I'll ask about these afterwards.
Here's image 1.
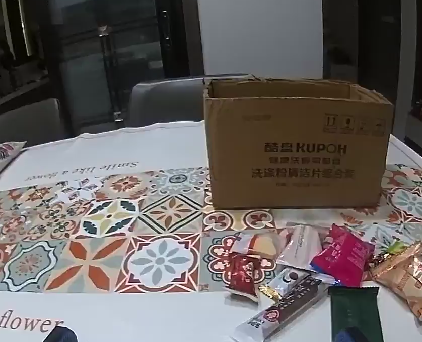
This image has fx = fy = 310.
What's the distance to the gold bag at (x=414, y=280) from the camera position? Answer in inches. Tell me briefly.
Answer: Looks like 9.1 in.
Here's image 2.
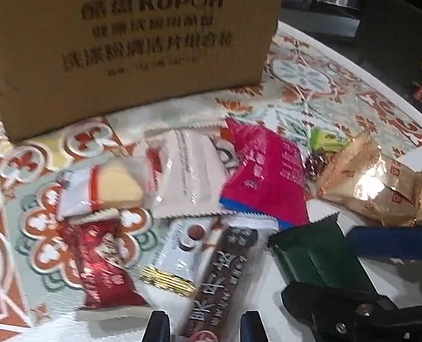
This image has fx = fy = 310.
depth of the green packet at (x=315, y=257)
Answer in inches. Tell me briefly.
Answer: Around 6.0 in.
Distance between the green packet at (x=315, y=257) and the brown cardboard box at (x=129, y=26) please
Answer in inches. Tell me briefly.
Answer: Looks like 7.3 in.
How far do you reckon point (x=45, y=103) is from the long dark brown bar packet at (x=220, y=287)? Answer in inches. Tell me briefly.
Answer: Best guess: 6.8 in.
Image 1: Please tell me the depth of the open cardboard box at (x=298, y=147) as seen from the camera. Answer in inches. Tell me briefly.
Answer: Roughly 14.1 in.
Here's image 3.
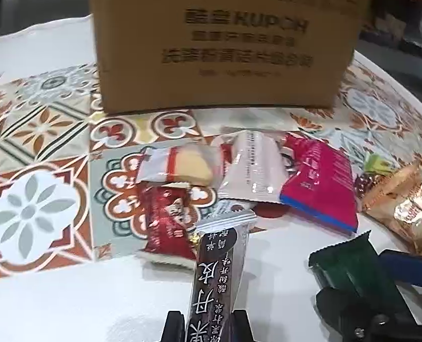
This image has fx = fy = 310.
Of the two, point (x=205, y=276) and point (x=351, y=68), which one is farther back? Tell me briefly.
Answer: The farther one is point (x=351, y=68).
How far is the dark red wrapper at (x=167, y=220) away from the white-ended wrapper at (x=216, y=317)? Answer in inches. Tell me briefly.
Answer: Estimated: 2.6 in.
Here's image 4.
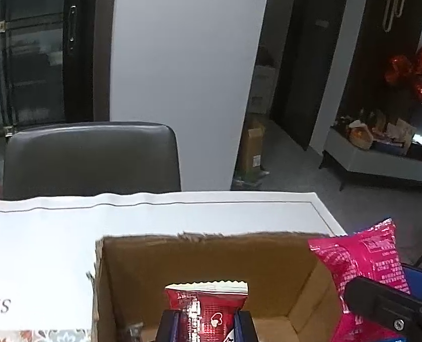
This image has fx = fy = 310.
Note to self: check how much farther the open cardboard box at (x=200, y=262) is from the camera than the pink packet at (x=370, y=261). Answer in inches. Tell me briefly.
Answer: Around 5.4 in deeper.
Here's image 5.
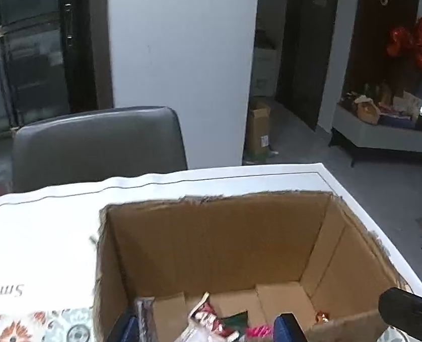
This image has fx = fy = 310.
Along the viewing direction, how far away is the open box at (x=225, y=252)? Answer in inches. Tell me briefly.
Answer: Close to 12.4 in.
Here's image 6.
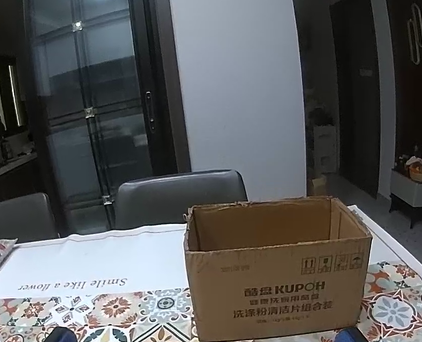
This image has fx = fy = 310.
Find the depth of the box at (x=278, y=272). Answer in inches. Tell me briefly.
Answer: About 13.4 in from the camera.
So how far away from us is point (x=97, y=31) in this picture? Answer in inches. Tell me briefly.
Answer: It's roughly 57.5 in from the lens.
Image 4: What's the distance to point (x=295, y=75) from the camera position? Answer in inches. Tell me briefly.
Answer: Maybe 121.2 in.
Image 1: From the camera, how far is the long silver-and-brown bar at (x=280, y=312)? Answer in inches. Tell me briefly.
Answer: 9.2 in, roughly.
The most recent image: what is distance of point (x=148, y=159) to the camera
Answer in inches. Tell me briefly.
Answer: 64.5 in or so.
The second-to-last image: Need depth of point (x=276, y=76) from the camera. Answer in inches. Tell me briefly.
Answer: 135.3 in from the camera.
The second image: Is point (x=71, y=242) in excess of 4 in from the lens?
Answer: Yes
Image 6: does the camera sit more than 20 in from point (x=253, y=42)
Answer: Yes
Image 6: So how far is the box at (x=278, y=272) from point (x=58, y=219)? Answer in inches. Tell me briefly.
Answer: Roughly 64.6 in in a straight line.
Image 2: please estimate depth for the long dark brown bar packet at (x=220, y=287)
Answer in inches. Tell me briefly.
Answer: Its depth is about 5.0 in.
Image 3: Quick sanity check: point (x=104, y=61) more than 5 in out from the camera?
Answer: Yes
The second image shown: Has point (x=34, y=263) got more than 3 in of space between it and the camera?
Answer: Yes
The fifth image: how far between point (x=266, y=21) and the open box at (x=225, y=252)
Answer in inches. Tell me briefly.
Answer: Looks like 138.4 in.
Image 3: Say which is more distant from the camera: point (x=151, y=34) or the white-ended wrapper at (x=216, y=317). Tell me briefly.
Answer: Point (x=151, y=34) is further.
